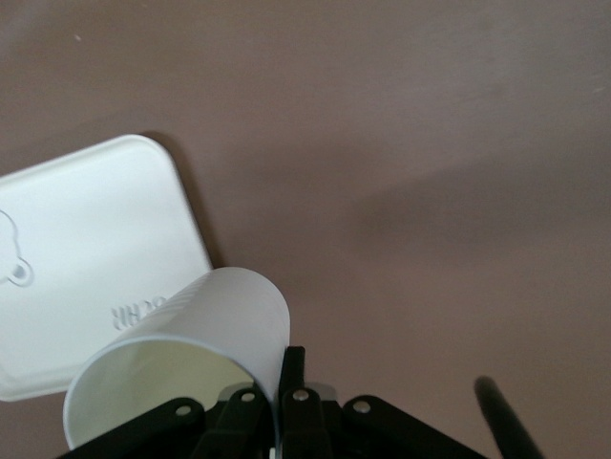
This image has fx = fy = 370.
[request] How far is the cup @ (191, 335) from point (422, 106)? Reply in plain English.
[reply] approx 23.7 centimeters
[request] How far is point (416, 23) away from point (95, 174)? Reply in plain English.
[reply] Best guess: 28.7 centimeters.
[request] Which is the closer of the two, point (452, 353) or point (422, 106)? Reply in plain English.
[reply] Point (422, 106) is closer to the camera.
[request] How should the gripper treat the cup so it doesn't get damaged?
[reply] Hold it with a light, steady grip so its wall doesn't get squashed or bent.
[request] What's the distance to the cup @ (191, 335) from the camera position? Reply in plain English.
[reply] Roughly 11.8 centimeters from the viewpoint.
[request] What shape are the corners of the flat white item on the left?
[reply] They are smoothly rounded.
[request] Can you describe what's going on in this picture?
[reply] A black gripper is at the bottom of the view, with a white cup at its jaws, the cup's open end facing the camera. Behind the cup is a white, tray-like object with rounded corners and a faint line drawing, partly cut off by the left edge. The rest of the view is a plain brownish surface with soft shadows.
